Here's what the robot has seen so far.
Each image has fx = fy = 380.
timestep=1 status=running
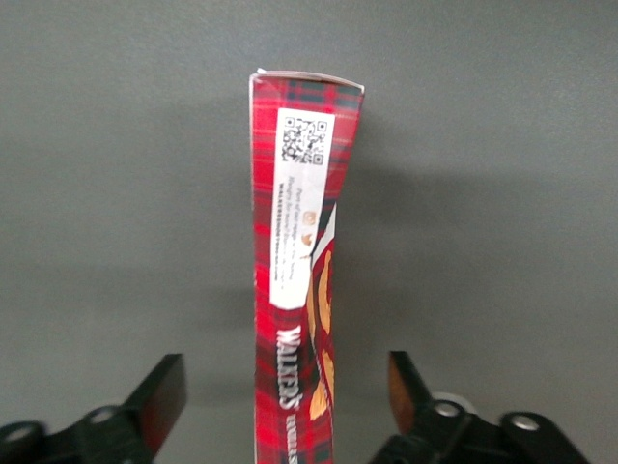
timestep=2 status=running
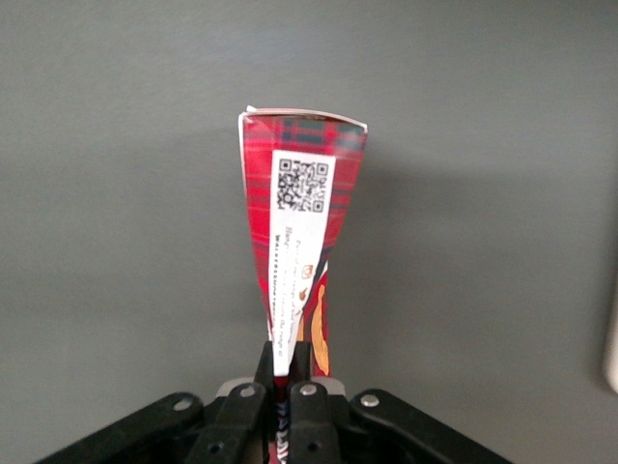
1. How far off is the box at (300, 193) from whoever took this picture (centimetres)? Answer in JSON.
{"result_cm": 11.9}
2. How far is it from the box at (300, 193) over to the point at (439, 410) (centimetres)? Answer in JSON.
{"result_cm": 28.0}
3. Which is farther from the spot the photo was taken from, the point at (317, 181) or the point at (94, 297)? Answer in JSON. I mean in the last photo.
{"result": "point at (94, 297)"}
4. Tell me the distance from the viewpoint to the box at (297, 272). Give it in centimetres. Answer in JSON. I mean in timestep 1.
{"result_cm": 14.2}
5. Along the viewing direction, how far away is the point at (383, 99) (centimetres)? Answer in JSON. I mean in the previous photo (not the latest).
{"result_cm": 22.5}
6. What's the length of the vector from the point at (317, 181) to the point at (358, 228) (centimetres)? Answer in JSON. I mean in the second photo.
{"result_cm": 15.4}
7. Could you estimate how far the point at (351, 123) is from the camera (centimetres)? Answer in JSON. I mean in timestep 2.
{"result_cm": 12.0}
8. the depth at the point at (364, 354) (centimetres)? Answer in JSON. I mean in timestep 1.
{"result_cm": 28.2}
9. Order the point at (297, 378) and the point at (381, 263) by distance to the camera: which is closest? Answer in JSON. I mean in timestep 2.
{"result": "point at (297, 378)"}
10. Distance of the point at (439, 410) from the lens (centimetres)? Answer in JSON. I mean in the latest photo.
{"result_cm": 31.8}
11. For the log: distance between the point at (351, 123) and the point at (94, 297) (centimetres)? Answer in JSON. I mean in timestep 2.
{"result_cm": 25.4}
